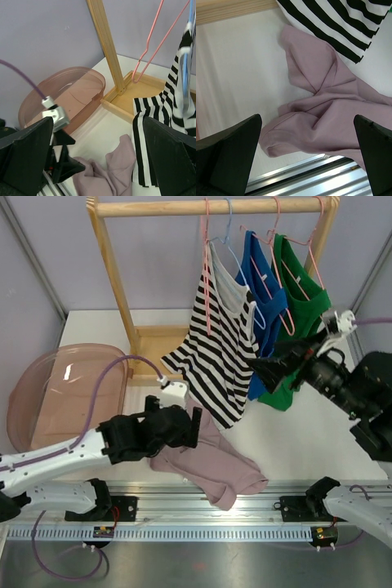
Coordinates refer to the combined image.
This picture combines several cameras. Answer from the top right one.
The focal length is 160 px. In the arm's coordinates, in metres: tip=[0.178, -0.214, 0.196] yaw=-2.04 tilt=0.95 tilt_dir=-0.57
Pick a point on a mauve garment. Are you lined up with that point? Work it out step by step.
Mauve garment: pixel (343, 118)
Spot straight below the gripper: (299, 116)
Offset right in the image ≈ 0.084 m
Offset up in the image ≈ -0.004 m
Image right, in the arm's axes = (cos(yaw), sin(yaw)) = (cos(-2.04), sin(-2.04)) = (-0.452, -0.892)
Image up, in the arm's axes = (-sin(yaw), cos(yaw)) = (0.892, -0.452)
Move = offset right · image right + offset up · image up = 0.084 · (-0.452, -0.892) + (-0.004) · (0.892, -0.452) = (-0.042, -0.073) m
Goal = tip + move = (0.178, -0.214) + (-0.042, -0.073) = (0.136, -0.287) m
Distance to move = √((-0.042)² + (-0.073)²) = 0.084 m
Lined up (within 0.02 m)? 0.084 ≥ 0.02, so no
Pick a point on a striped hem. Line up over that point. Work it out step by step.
Striped hem: pixel (343, 24)
Spot straight below the gripper: (299, 116)
Offset right in the image ≈ 0.098 m
Offset up in the image ≈ 0.204 m
Image right, in the arm's axes = (cos(yaw), sin(yaw)) = (cos(-2.04), sin(-2.04)) = (-0.452, -0.892)
Image up, in the arm's axes = (-sin(yaw), cos(yaw)) = (0.892, -0.452)
Move = offset right · image right + offset up · image up = 0.098 · (-0.452, -0.892) + 0.204 · (0.892, -0.452) = (0.138, -0.180) m
Goal = tip + move = (0.178, -0.214) + (0.138, -0.180) = (0.316, -0.394) m
Distance to move = √(0.138² + (-0.180)²) = 0.227 m
Lined up already (within 0.02 m)? 0.227 ≥ 0.02, so no
